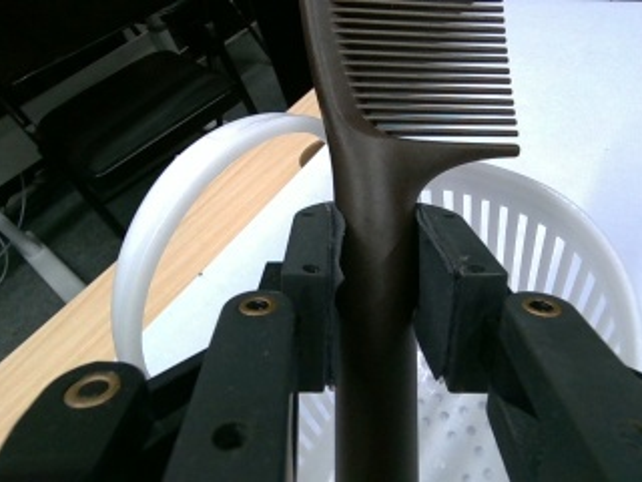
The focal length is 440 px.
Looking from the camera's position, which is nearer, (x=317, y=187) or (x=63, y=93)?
(x=317, y=187)

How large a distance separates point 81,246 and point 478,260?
62.10 inches

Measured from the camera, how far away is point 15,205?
1.565 metres

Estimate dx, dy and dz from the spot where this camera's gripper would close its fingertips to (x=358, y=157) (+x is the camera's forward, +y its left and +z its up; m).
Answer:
(-0.010, 0.008, 0.021)

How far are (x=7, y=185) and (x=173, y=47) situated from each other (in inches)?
29.57

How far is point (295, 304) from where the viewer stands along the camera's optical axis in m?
0.080

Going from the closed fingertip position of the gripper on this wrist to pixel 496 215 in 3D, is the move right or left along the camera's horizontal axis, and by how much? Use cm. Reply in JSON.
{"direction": "right", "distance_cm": 4.4}

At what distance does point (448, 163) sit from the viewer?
0.340 feet

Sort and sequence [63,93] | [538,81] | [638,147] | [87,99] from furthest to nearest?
[63,93]
[87,99]
[538,81]
[638,147]

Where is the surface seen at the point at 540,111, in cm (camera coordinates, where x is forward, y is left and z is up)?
(29.9, -15.6, 9.2)

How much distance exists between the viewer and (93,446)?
0.172 ft

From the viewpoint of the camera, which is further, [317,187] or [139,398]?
[317,187]

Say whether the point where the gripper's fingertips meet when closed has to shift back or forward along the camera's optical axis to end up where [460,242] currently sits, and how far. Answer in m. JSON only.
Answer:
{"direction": "back", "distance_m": 0.022}

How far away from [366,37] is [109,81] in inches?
48.23

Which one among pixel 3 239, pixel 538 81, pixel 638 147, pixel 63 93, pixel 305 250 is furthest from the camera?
pixel 3 239

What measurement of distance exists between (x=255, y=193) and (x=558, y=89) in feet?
0.787

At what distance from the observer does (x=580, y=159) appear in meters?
0.259

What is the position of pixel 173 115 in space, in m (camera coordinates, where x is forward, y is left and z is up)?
(0.955, 0.316, 0.270)

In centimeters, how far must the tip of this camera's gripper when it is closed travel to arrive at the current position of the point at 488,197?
5.5

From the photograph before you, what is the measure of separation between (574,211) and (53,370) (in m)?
0.303

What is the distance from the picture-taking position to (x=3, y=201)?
154.2 cm

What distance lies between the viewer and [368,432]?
98 mm

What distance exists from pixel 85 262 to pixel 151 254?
1464mm

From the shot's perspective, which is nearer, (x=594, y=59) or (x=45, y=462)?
(x=45, y=462)

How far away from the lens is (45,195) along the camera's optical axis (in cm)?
170.8

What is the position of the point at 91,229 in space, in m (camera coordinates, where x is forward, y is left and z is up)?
(1.489, 0.762, 0.037)

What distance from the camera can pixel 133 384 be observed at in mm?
62
